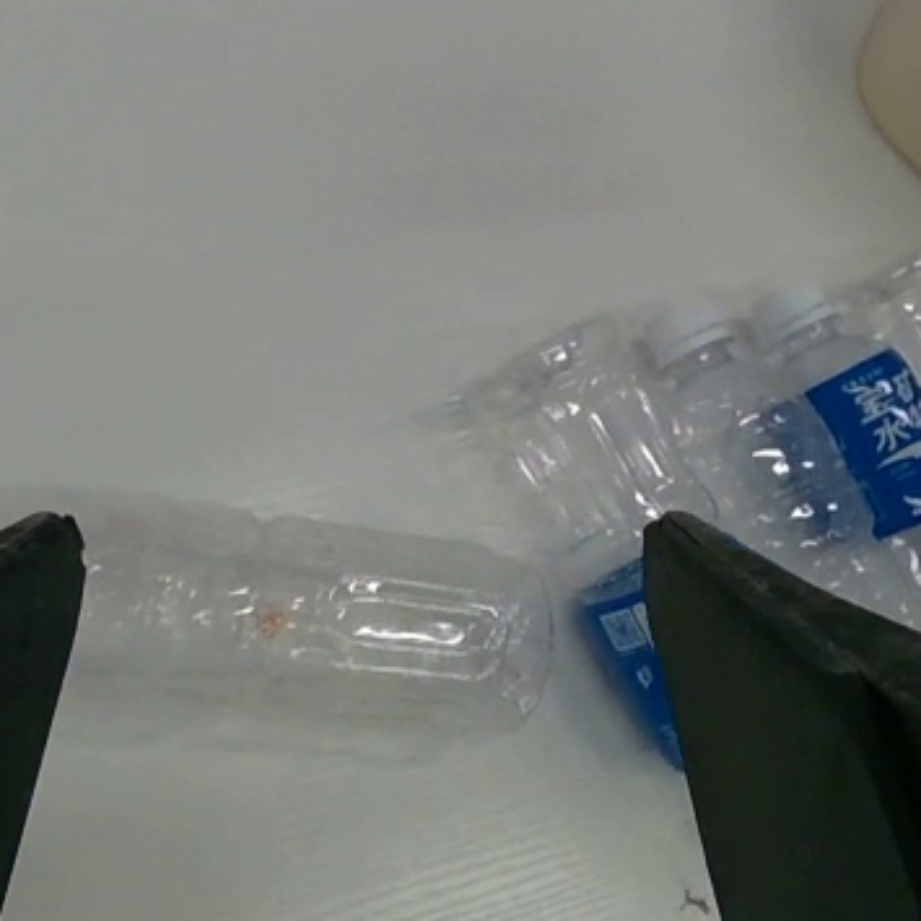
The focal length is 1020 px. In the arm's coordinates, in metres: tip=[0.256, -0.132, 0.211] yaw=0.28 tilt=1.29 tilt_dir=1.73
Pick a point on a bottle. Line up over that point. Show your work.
Bottle: pixel (310, 629)
Where the gripper would land: (145, 681)
Gap right in the image ≈ 0.054 m
Gap up in the image ≈ 0.020 m
Image right, in the arm's axes = (cos(yaw), sin(yaw)) = (cos(0.28), sin(0.28)) = (0.961, 0.276)
Image up, in the arm's axes = (-sin(yaw), cos(yaw)) = (-0.276, 0.961)
Move = gap right × image right + gap up × image up = 0.054 × (0.961, 0.276) + 0.020 × (-0.276, 0.961) = (0.046, 0.034) m
Goal = tip + move = (0.256, -0.132) + (0.046, 0.034) = (0.302, -0.098) m
Length of the move = √(0.046² + 0.034²) = 0.057 m
Lined up already (within 0.02 m)? 0.057 ≥ 0.02, so no
